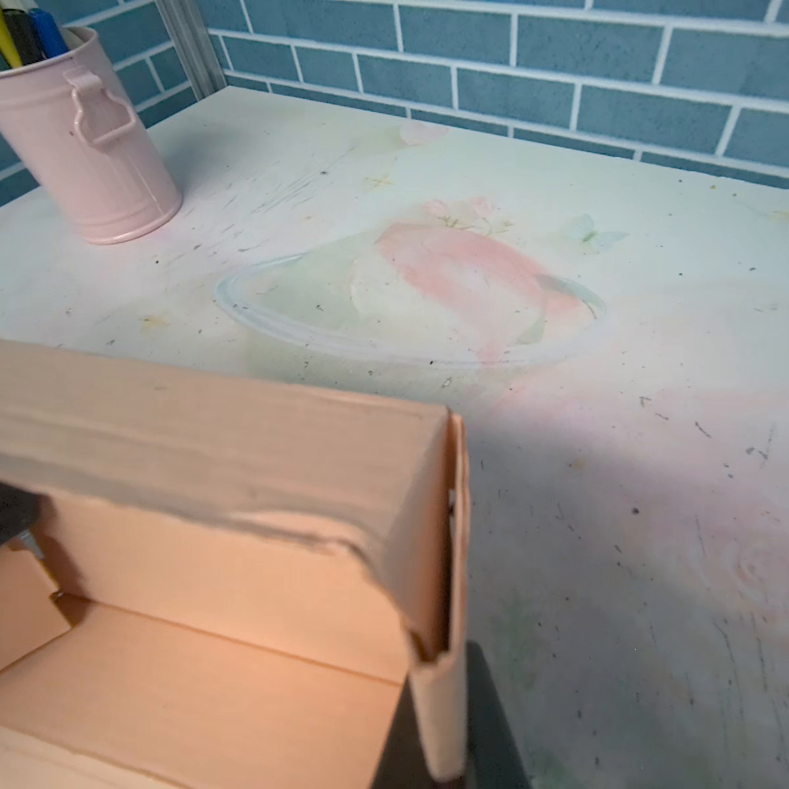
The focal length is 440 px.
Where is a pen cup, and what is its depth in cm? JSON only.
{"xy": [56, 105], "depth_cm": 31.2}
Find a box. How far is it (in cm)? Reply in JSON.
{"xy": [60, 653], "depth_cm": 17.0}
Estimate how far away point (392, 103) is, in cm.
50.7
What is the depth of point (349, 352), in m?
0.287
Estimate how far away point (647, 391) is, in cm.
25.1
